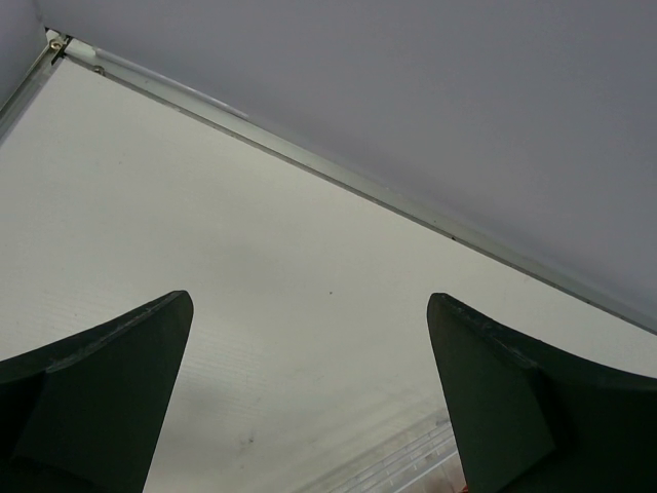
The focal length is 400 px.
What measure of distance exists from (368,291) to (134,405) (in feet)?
1.16

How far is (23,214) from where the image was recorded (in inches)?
13.21

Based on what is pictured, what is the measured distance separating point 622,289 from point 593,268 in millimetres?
83

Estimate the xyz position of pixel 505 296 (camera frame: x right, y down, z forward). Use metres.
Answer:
(0.237, 0.056, 0.524)

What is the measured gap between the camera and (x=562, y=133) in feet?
1.21

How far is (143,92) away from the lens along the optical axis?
0.41 meters

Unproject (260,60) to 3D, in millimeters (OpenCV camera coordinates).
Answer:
(-61, -184, 380)

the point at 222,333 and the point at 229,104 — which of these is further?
the point at 229,104

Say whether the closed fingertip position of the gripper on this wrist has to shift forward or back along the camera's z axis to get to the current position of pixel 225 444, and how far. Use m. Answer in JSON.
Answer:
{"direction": "forward", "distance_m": 0.193}

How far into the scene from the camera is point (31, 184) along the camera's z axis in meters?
0.34

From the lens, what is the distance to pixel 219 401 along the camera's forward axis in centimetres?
35.1

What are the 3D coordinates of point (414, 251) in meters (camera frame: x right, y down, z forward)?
(0.108, -0.003, 0.486)

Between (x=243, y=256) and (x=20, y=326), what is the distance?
0.19 meters

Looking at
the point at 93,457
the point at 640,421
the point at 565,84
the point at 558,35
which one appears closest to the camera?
the point at 640,421

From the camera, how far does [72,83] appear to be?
38.5 centimetres

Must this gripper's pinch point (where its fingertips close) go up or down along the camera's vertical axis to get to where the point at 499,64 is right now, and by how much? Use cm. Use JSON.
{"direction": "up", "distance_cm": 17.1}

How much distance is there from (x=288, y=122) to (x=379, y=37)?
0.500ft

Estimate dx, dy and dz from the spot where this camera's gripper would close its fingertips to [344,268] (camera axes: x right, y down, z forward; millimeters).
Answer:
(27, 0, 292)

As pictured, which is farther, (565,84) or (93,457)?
(565,84)

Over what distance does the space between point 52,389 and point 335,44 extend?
345 mm

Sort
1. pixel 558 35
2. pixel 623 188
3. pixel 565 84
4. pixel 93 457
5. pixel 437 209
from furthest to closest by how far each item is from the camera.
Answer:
pixel 437 209 > pixel 623 188 > pixel 565 84 > pixel 558 35 > pixel 93 457

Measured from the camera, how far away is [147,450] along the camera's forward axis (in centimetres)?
11.3

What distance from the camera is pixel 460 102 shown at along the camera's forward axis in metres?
0.37

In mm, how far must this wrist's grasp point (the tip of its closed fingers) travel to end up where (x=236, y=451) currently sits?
259

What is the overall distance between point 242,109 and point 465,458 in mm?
421

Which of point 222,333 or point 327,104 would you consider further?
point 327,104

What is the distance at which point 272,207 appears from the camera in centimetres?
42.9
